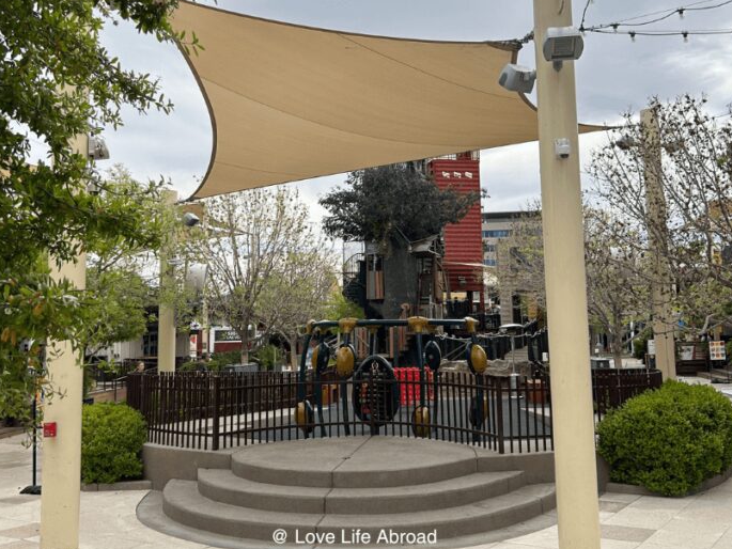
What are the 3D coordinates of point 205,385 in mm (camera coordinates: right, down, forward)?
(-2161, 1481, 10088)

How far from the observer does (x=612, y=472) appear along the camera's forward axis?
9.36 meters

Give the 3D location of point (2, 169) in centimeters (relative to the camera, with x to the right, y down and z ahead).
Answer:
(-171, -50, 343)

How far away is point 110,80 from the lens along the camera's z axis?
402 centimetres

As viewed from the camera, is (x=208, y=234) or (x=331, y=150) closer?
(x=331, y=150)

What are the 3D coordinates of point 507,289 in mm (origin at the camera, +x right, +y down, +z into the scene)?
(6894, 727, 36545)

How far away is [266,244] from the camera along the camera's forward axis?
22.8m

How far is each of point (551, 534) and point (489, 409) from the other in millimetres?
2337

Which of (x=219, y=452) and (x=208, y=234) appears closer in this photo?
(x=219, y=452)

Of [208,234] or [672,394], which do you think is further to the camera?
[208,234]

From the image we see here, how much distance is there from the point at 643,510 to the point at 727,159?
5.55 metres

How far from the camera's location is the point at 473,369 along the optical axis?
11.0 meters

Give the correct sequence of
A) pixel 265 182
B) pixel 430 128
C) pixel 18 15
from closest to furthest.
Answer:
pixel 18 15 < pixel 430 128 < pixel 265 182

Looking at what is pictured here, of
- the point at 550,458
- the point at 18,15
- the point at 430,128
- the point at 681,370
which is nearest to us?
the point at 18,15

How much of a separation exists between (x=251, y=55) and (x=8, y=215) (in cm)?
574

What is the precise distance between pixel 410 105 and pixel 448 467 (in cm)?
459

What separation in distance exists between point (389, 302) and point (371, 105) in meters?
14.3

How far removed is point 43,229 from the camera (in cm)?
345

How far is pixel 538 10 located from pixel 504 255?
3029 cm

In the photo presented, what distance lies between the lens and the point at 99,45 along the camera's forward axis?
3.97 metres

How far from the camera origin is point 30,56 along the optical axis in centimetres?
342

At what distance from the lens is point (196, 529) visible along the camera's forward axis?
312 inches

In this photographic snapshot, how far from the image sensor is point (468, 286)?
42476 mm
